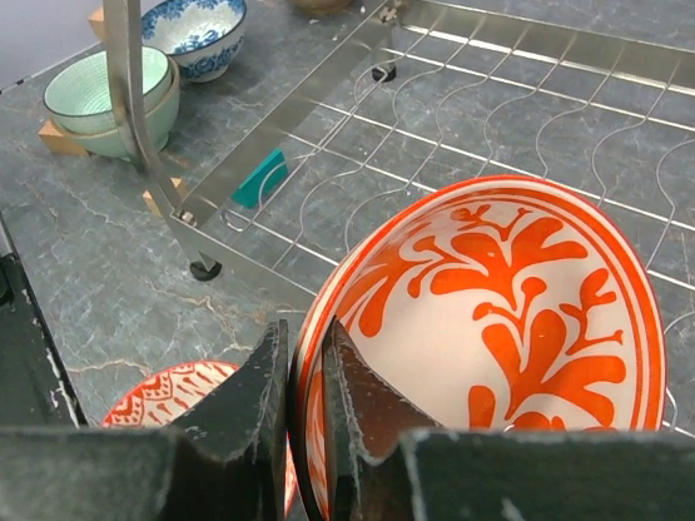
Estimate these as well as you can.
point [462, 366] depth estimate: 16 cm
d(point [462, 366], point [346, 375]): 7 cm
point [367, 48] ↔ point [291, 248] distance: 19 cm
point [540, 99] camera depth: 48 cm
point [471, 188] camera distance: 14 cm
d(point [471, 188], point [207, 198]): 26 cm
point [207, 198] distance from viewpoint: 37 cm
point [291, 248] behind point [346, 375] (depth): 31 cm
